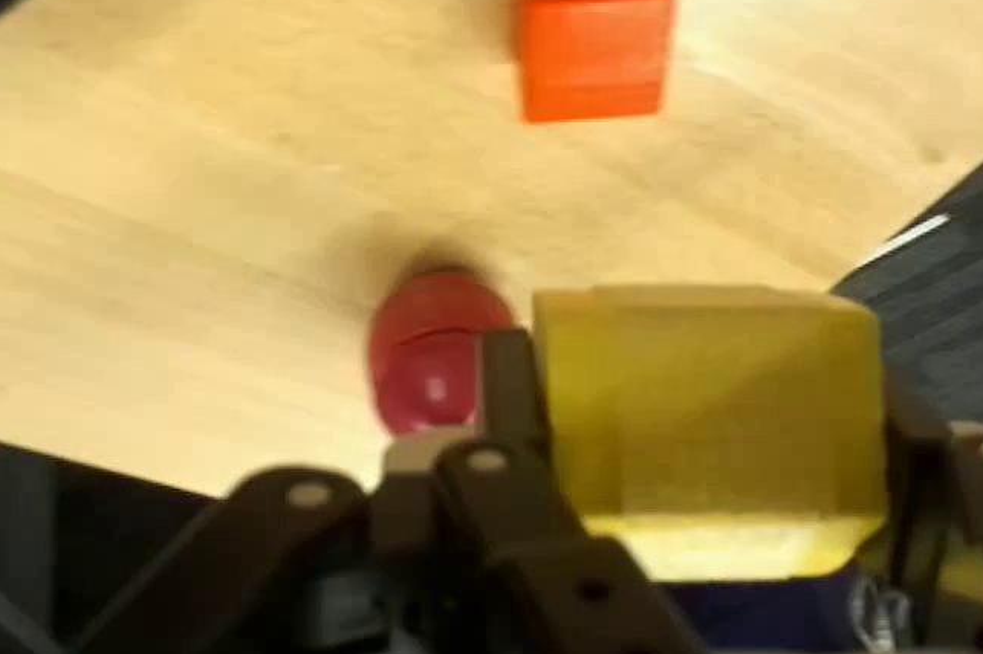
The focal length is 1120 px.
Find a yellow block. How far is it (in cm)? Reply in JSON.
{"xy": [713, 382], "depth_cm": 13.7}
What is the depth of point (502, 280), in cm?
37.9
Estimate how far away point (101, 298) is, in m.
0.36
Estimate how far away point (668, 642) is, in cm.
8.9
